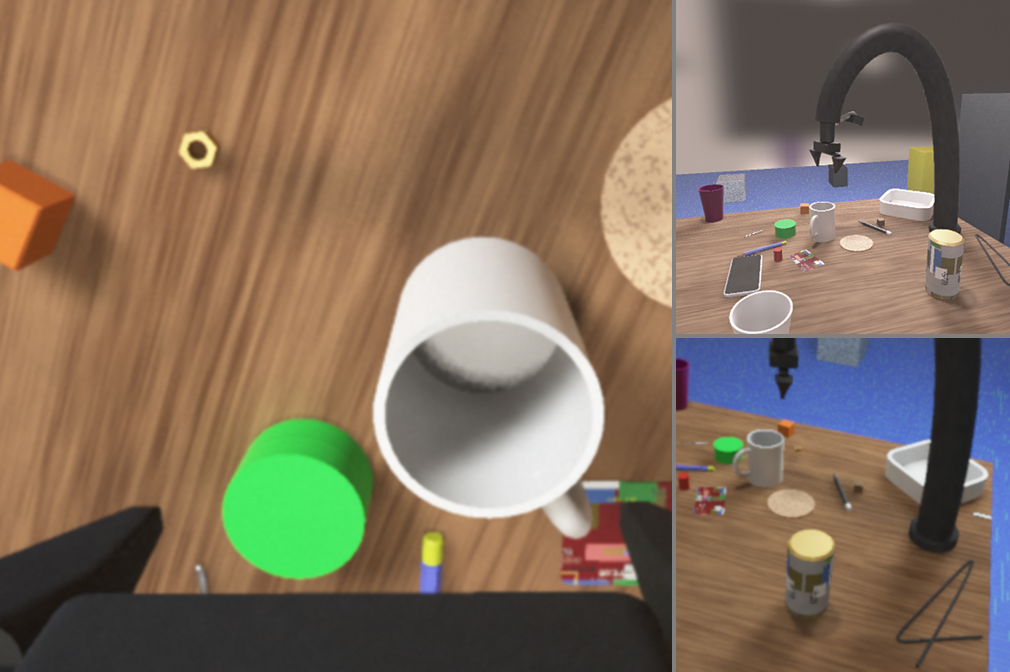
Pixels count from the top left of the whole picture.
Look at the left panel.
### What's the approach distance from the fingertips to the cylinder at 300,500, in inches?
6.3 inches

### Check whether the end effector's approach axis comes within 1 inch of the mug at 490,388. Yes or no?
No

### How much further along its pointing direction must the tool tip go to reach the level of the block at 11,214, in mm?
164 millimeters

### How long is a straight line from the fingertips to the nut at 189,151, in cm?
21.0 centimeters

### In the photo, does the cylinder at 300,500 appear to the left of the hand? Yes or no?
Yes

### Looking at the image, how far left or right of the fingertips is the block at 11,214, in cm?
15.2 centimeters to the left

